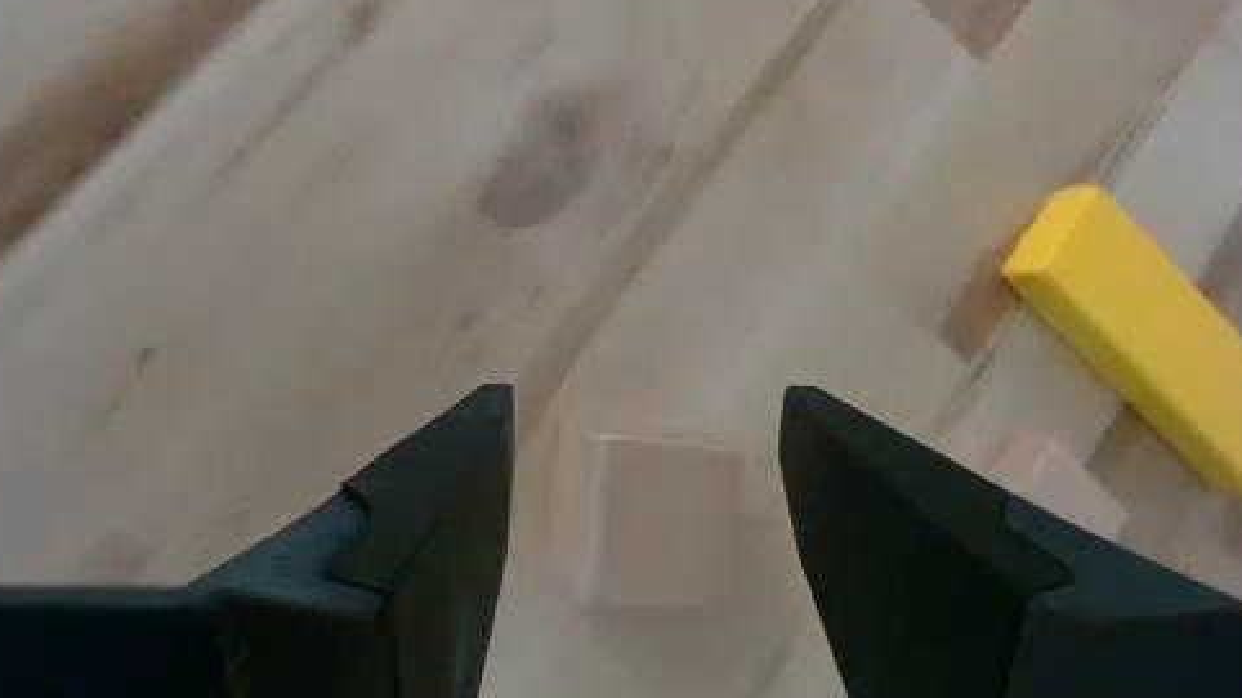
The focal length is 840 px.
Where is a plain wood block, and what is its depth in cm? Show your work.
Pixel: (645, 511)
Endpoints: (640, 607), (651, 437)
Size in pixels = sqrt((651 - 640)^2 + (607 - 437)^2) = 170 px
True size: about 3.7 cm
Distance from the camera = focal length * true size / size in pixels = 840 * 3.7 / 170 = 18.3 cm
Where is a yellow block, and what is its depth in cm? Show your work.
Pixel: (1091, 274)
Endpoints: (1116, 389), (1205, 300)
Size in pixels = sqrt((1205 - 1116)^2 + (389 - 300)^2) = 126 px
True size: about 3.1 cm
Distance from the camera = focal length * true size / size in pixels = 840 * 3.1 / 126 = 20.7 cm
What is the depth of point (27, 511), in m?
0.151
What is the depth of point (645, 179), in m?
0.187
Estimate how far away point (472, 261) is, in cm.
17.6
